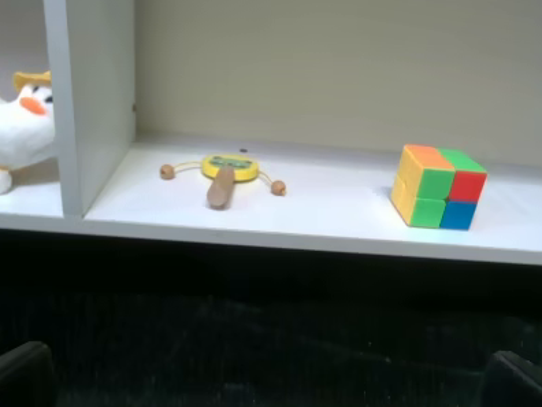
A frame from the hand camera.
> Give me the depth of the surface at 449,14. (Unit: centimetres) Answer in a sentence.
I'd say 44.4 cm.
> Give me the depth of the surface at 237,222. (Unit: centimetres) Answer in a sentence.
I'd say 31.5 cm.
> Give me the depth of the surface at 77,132. (Unit: centimetres) Answer in a sentence.
I'd say 28.1 cm.
> Give me the depth of the surface at 262,347. (Unit: centimetres) Answer in a sentence.
I'd say 34.5 cm.
> Give me the depth of the surface at 430,184. (Unit: centimetres) Answer in a sentence.
I'd say 32.5 cm.
> Give me the depth of the surface at 538,273. (Unit: centimetres) Answer in a sentence.
I'd say 49.4 cm.
